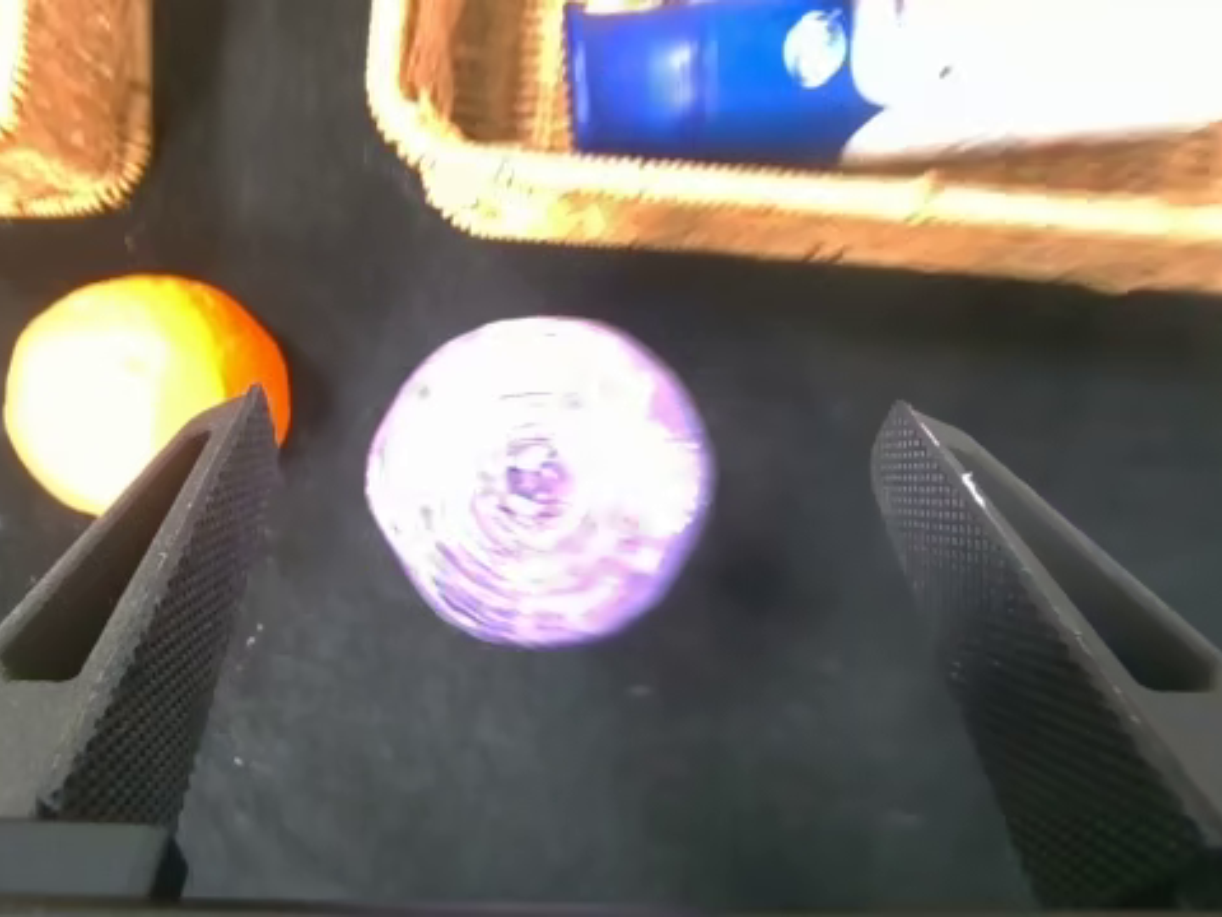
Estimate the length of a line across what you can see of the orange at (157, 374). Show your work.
True size ≈ 7.5 cm
Endpoints: (6, 434), (266, 331)
Size in pixels = √((266 − 6)² + (434 − 331)²) = 280 px
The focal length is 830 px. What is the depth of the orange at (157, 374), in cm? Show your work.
Depth = focal length × true size ÷ size in pixels = 830 × 7.5 ÷ 280 = 22.2 cm
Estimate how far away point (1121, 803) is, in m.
0.07
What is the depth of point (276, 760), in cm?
28.3
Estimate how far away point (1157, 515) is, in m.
0.25
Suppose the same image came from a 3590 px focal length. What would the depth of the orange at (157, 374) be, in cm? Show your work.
Depth = focal length × true size ÷ size in pixels = 3590 × 7.5 ÷ 280 = 96.2 cm
